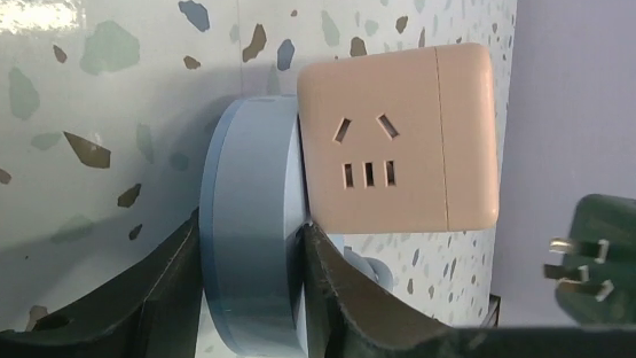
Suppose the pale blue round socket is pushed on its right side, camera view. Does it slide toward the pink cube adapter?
No
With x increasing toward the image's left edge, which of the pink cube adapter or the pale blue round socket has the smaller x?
The pink cube adapter
